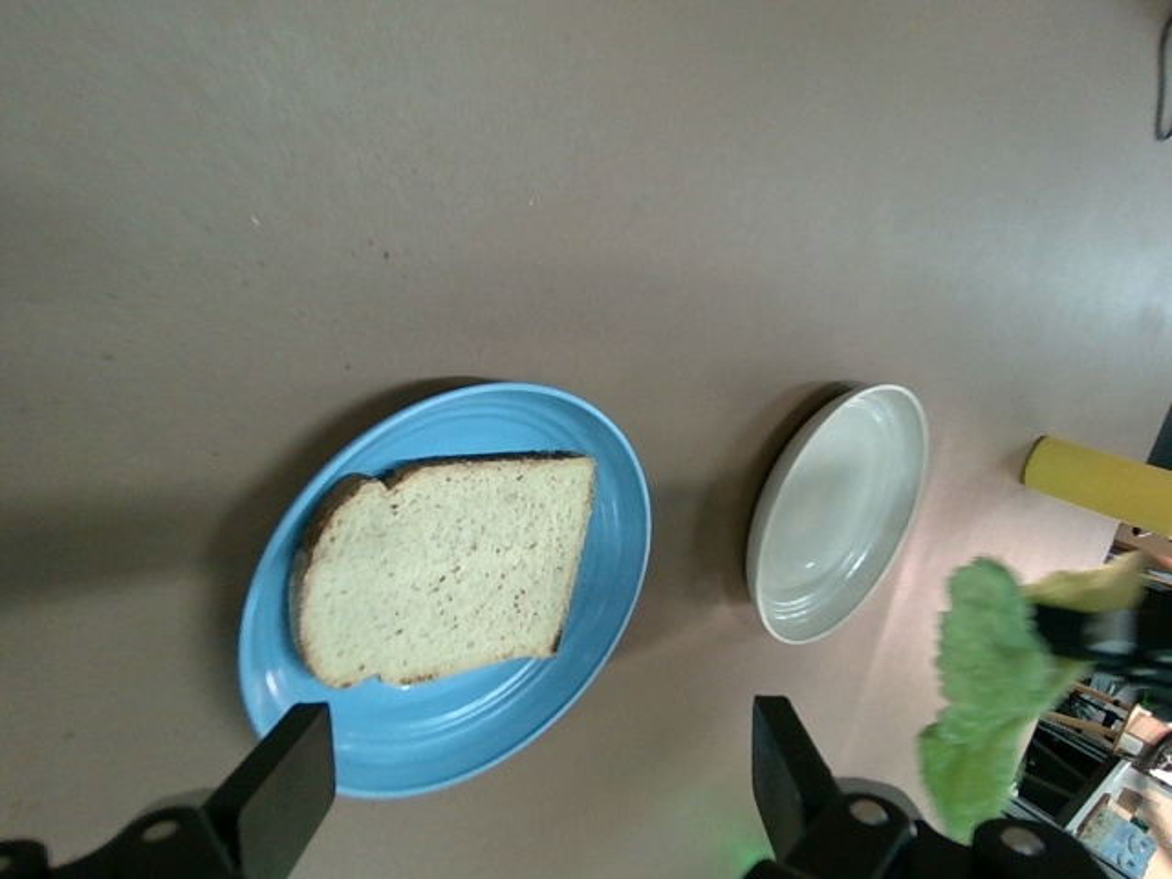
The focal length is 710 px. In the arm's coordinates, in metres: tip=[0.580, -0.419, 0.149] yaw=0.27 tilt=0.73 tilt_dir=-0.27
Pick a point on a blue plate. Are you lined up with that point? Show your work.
Blue plate: at (405, 740)
Where the gripper would land if lowered vertically: (330, 489)
Error right in the picture ≈ 0.010 m
Error up in the picture ≈ -0.137 m
Picture right, in the arm's axes = (cos(yaw), sin(yaw)) = (cos(0.27), sin(0.27)) = (0.964, 0.267)
Picture up, in the arm's axes = (-sin(yaw), cos(yaw)) = (-0.267, 0.964)
Move = error right × picture right + error up × picture up = 0.010 × (0.964, 0.267) + (-0.137) × (-0.267, 0.964) = (0.046, -0.129) m
Goal = tip + move = (0.580, -0.419) + (0.046, -0.129) = (0.626, -0.548) m
Length of the move = √(0.046² + (-0.129)²) = 0.137 m
Lined up (within 0.02 m)? 0.137 ≥ 0.02, so no
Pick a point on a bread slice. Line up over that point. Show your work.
Bread slice: at (436, 568)
Where the gripper would land if lowered vertically: (330, 489)
Error right in the picture ≈ 0.036 m
Error up in the picture ≈ -0.050 m
Picture right, in the arm's axes = (cos(yaw), sin(yaw)) = (cos(0.27), sin(0.27)) = (0.964, 0.267)
Picture up, in the arm's axes = (-sin(yaw), cos(yaw)) = (-0.267, 0.964)
Move = error right × picture right + error up × picture up = 0.036 × (0.964, 0.267) + (-0.050) × (-0.267, 0.964) = (0.048, -0.039) m
Goal = tip + move = (0.580, -0.419) + (0.048, -0.039) = (0.628, -0.458) m
Length of the move = √(0.048² + (-0.039)²) = 0.062 m
Lined up before the move (within 0.02 m)? 0.062 ≥ 0.02, so no
